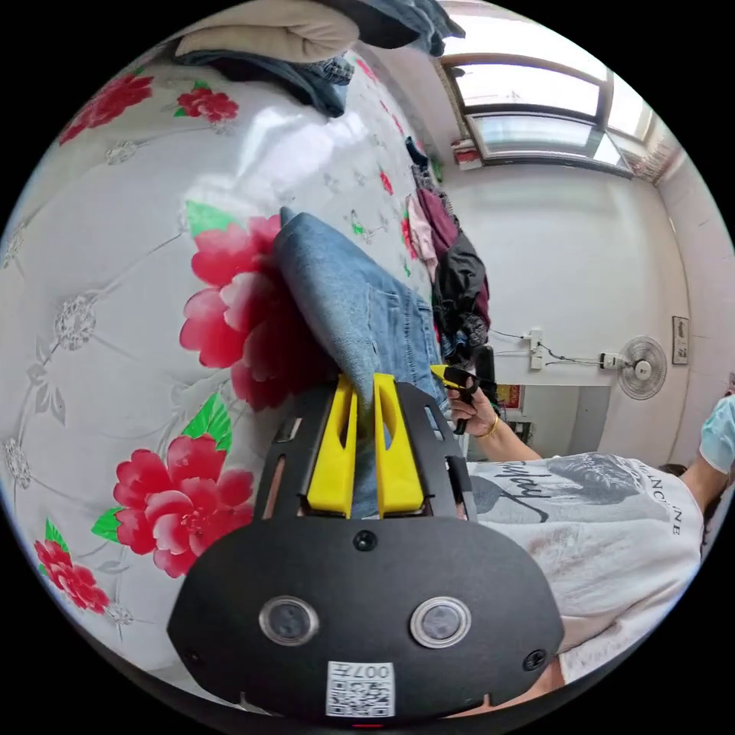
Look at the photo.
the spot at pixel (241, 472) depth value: 15.5 cm.
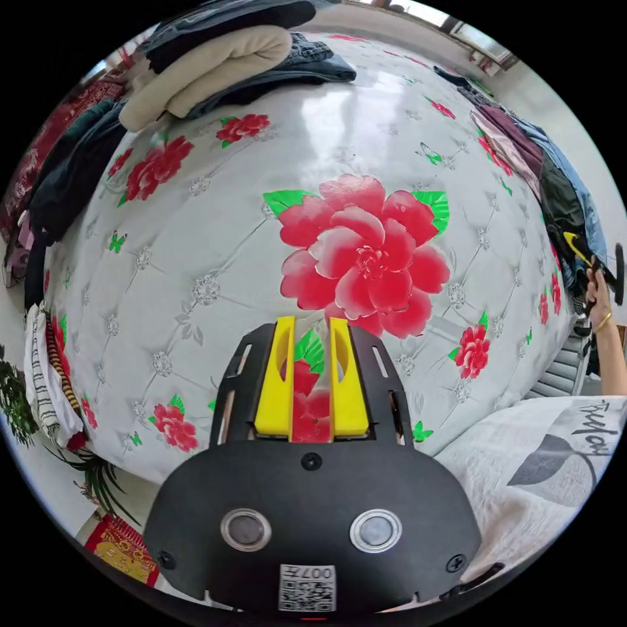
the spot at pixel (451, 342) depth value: 18.9 cm.
